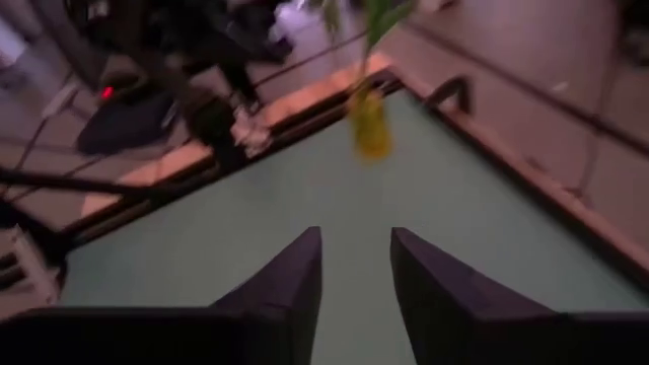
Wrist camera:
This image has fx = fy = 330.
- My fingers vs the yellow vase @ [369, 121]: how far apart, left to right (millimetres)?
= 55 to the right
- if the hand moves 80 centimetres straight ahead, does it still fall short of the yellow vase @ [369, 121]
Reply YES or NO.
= NO
